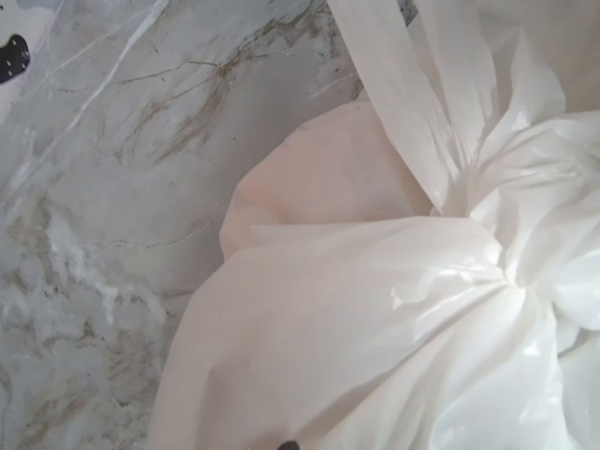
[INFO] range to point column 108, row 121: 35 centimeters.
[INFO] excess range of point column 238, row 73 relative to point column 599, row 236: 24 centimeters.
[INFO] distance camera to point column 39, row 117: 39 centimeters.
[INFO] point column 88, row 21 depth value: 39 centimeters.
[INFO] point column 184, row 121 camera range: 32 centimeters.
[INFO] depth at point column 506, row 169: 9 centimeters.
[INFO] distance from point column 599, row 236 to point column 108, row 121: 37 centimeters.
